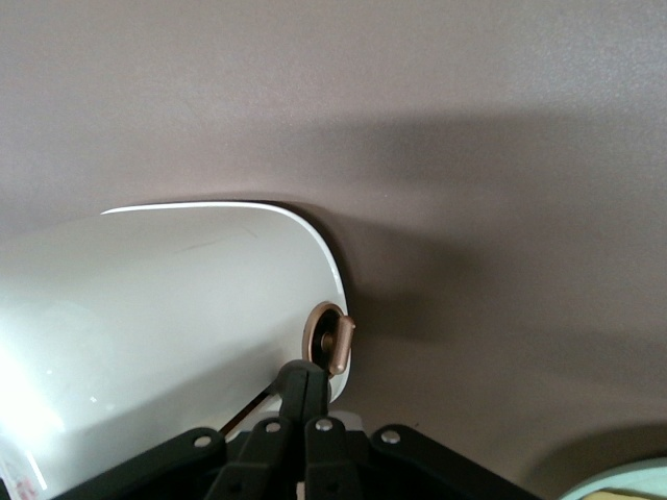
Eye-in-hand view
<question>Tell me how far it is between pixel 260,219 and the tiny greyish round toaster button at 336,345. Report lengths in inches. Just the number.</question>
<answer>3.0</answer>
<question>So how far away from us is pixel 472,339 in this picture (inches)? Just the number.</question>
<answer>8.4</answer>
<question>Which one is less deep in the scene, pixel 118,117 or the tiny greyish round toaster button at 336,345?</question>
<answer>tiny greyish round toaster button at 336,345</answer>
